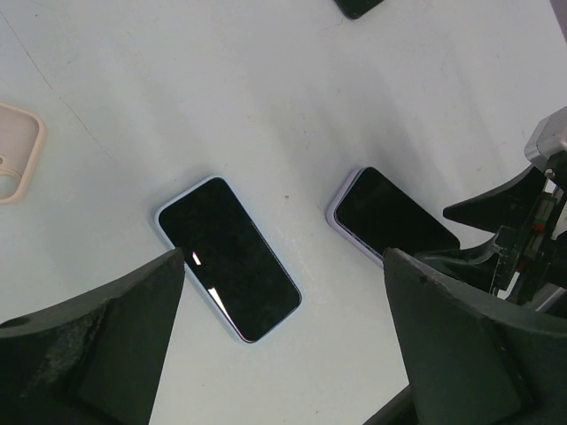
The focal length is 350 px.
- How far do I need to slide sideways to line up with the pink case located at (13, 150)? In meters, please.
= left by 0.21
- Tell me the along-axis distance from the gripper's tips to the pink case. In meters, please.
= 0.13
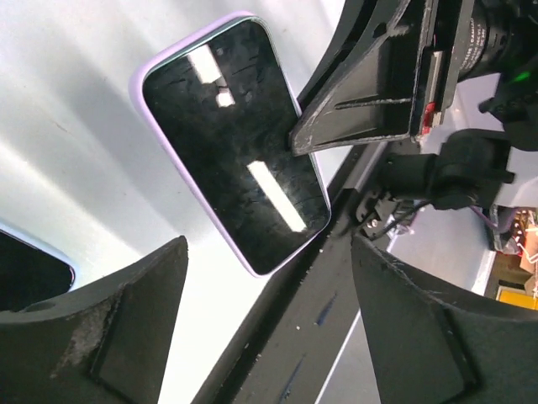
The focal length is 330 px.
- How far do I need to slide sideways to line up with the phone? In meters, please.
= left by 0.02
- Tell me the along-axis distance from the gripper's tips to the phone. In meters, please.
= 0.06
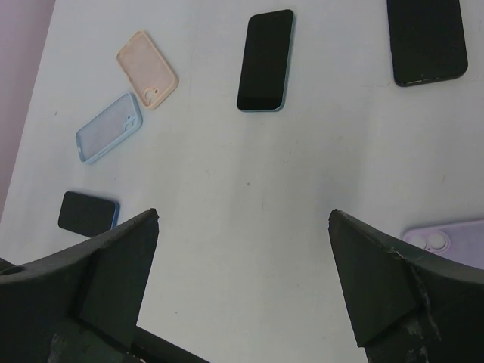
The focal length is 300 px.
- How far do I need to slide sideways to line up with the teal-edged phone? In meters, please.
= right by 0.03
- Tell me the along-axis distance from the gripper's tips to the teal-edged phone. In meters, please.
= 0.32
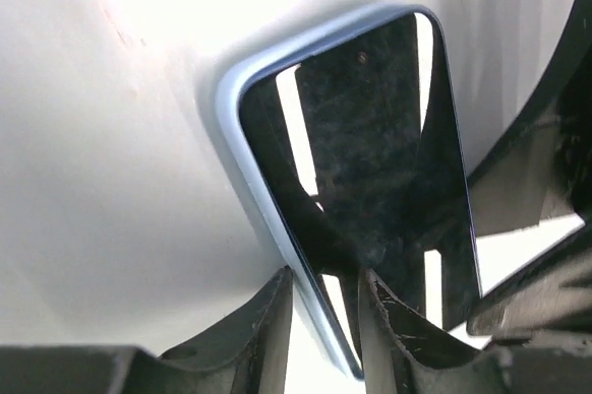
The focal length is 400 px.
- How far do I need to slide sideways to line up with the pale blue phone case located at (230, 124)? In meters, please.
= left by 0.03
